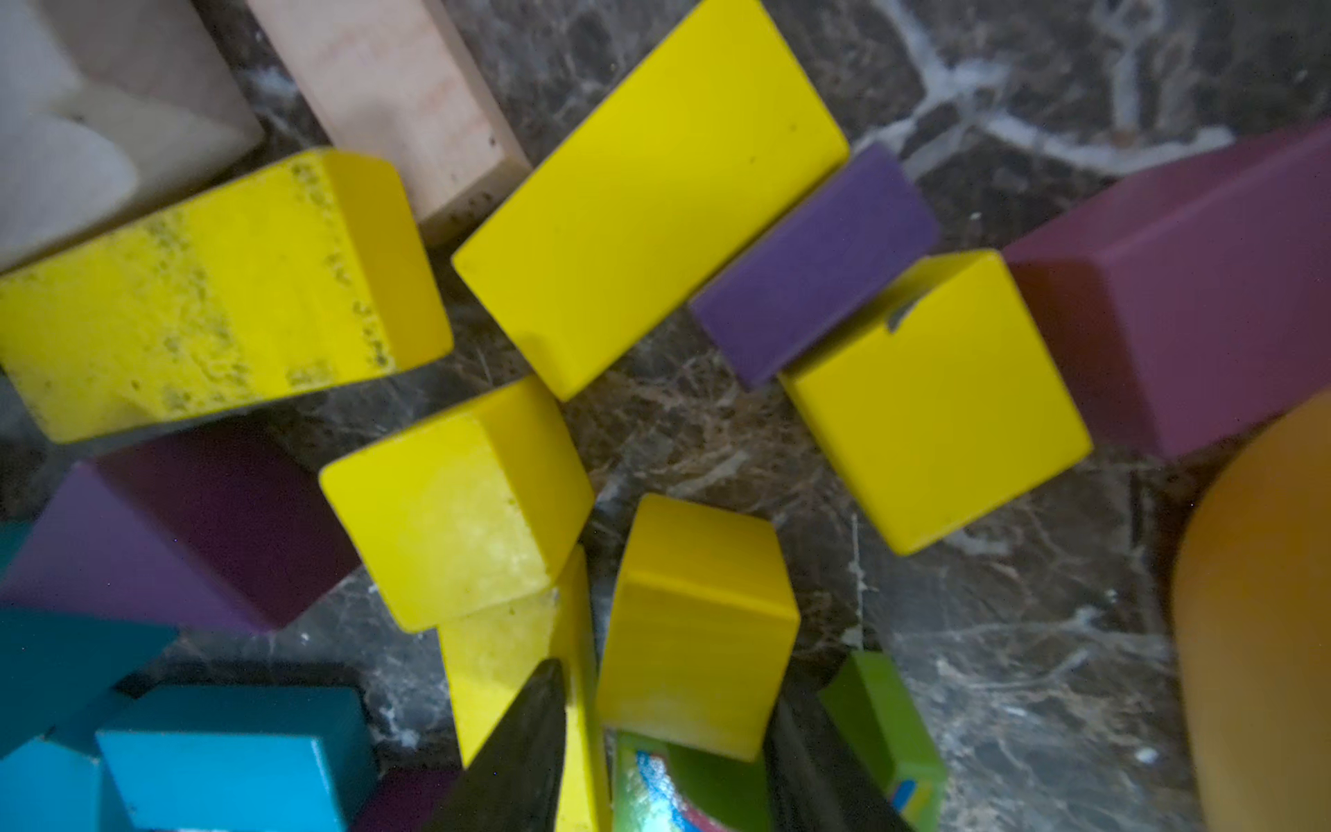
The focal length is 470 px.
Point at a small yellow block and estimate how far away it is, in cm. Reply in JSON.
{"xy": [695, 620], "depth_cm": 7.8}
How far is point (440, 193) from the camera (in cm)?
7.7
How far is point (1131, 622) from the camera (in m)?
0.10
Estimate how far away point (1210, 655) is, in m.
0.08
